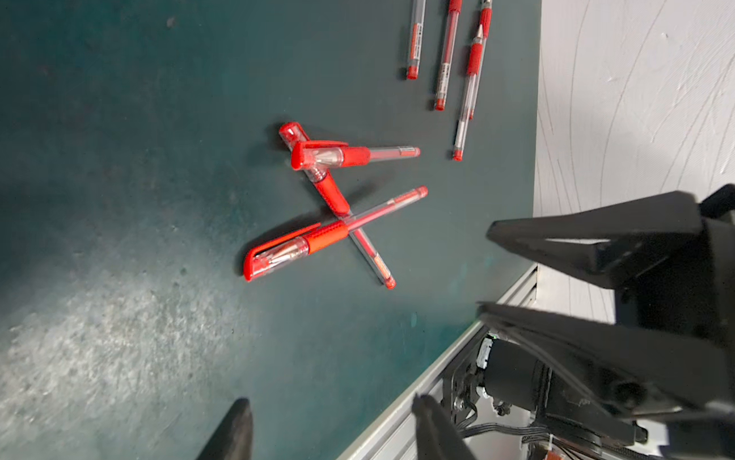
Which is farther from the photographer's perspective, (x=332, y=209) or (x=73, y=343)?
(x=332, y=209)

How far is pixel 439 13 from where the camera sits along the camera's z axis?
325mm

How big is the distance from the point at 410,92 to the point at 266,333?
7.85 inches

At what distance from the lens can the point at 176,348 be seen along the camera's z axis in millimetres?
156

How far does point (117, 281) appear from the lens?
0.437 feet

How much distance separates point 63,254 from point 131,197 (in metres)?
0.028

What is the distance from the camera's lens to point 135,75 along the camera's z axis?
0.426 ft

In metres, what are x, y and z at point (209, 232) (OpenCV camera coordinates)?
(-0.070, 0.001, 0.163)

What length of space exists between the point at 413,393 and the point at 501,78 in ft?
1.155

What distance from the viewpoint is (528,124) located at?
1.935ft

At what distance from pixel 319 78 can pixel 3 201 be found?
153 millimetres

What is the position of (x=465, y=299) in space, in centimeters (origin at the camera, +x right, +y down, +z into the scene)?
(10.5, 7.0, 43.6)

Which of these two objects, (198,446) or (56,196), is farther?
(198,446)

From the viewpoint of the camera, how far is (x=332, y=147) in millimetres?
206

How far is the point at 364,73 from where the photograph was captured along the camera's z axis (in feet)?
0.805

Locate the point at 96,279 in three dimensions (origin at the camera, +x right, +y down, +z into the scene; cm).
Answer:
(-9.6, 1.6, 12.8)

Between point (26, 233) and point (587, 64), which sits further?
point (587, 64)

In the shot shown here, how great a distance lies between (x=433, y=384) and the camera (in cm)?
37.9

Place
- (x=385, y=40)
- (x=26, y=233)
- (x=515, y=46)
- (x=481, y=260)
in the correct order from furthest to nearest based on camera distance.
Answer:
1. (x=515, y=46)
2. (x=481, y=260)
3. (x=385, y=40)
4. (x=26, y=233)

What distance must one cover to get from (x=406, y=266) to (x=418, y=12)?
0.607 ft

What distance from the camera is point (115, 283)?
133 mm

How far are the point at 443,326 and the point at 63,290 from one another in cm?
33.0

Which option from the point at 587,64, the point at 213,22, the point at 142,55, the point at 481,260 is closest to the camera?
the point at 142,55
